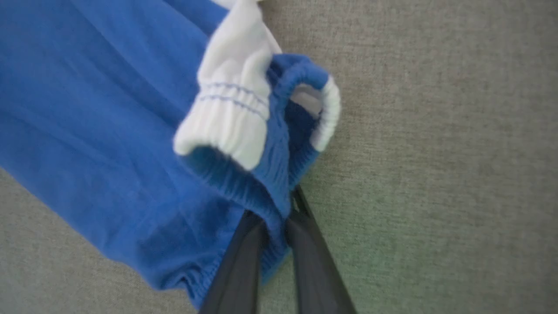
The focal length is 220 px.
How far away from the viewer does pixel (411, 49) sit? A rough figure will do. 10 cm
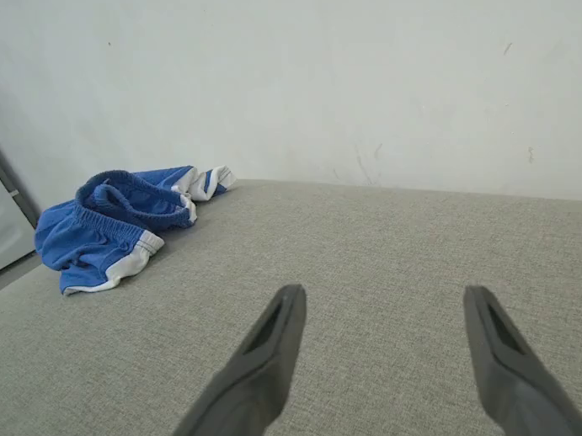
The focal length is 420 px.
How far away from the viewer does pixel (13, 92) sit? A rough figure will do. 133 cm
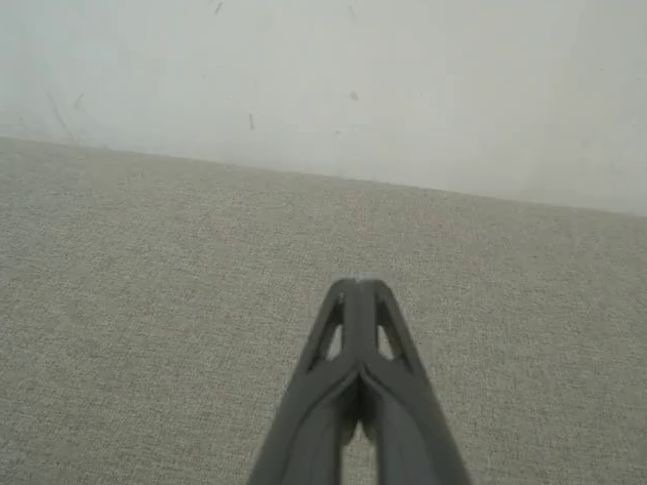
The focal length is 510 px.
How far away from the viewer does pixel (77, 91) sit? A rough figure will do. 65 cm
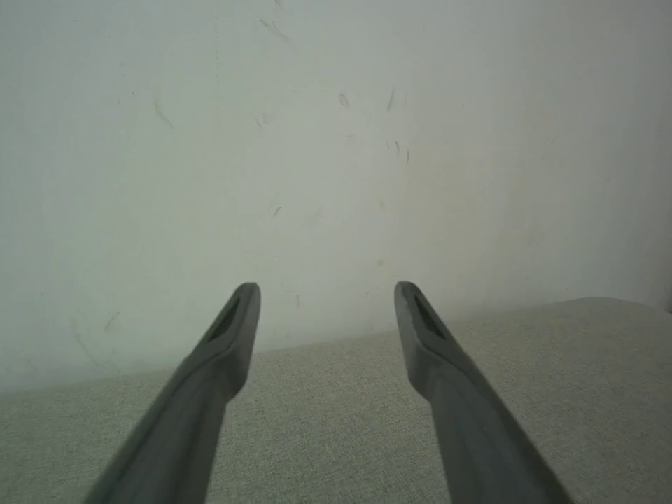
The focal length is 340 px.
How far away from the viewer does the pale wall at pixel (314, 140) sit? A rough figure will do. 42 cm
